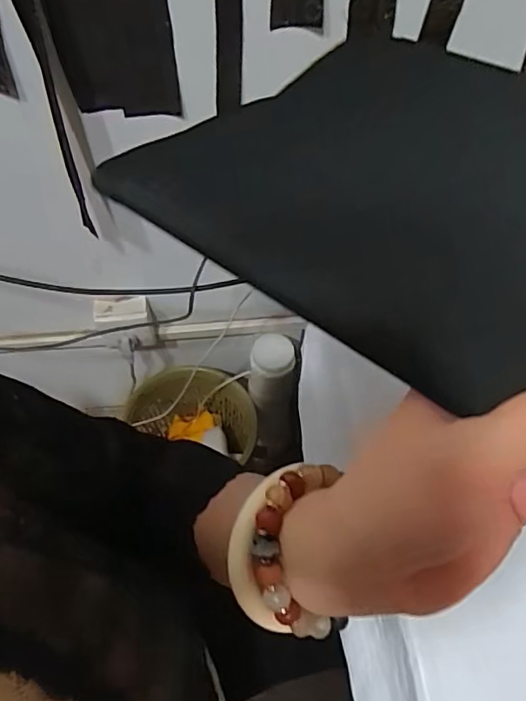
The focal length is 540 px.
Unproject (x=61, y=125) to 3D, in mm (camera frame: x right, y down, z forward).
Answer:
(-227, -248, 608)

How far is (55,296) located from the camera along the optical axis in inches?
32.87

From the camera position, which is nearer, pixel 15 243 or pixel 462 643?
pixel 462 643

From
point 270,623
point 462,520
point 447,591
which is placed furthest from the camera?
point 270,623

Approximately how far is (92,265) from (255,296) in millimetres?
270

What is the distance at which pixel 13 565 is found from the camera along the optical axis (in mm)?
218

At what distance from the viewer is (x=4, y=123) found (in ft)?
1.984

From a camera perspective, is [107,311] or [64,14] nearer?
[64,14]

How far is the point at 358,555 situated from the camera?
0.186 m

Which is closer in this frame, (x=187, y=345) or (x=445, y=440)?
(x=445, y=440)

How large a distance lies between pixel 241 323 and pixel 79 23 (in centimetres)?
51.6

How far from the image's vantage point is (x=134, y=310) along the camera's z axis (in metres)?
0.869

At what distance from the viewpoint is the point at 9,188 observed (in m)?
0.693

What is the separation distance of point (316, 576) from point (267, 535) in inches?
1.06

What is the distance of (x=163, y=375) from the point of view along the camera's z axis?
106.6 cm

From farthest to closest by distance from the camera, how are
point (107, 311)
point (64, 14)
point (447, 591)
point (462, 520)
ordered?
point (107, 311), point (64, 14), point (447, 591), point (462, 520)

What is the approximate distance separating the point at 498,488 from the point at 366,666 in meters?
0.383

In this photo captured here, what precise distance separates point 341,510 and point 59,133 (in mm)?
578

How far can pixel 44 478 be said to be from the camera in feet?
0.851

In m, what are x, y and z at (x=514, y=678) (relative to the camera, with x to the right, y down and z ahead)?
(0.184, 0.242, 0.390)

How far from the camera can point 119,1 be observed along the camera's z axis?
20.21 inches

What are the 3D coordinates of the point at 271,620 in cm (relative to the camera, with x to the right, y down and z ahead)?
(0.4, 12.2, 23.3)

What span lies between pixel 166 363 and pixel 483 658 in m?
0.764
